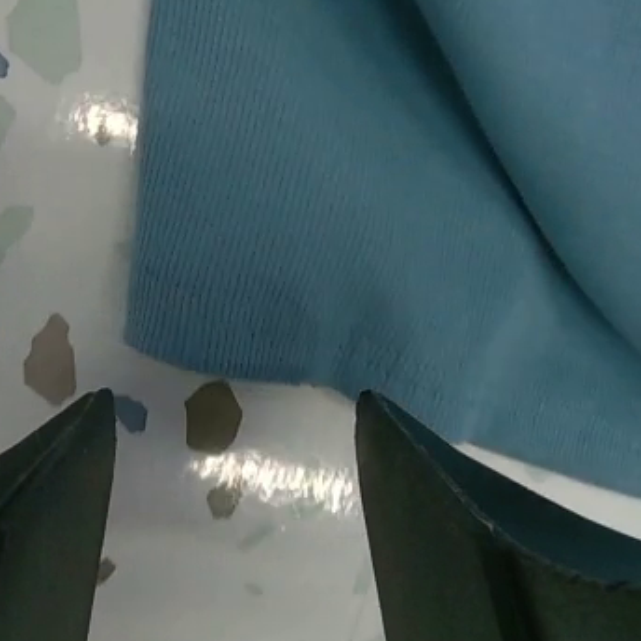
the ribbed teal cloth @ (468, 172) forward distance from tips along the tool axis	5.9 cm.
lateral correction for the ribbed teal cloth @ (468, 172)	Right.
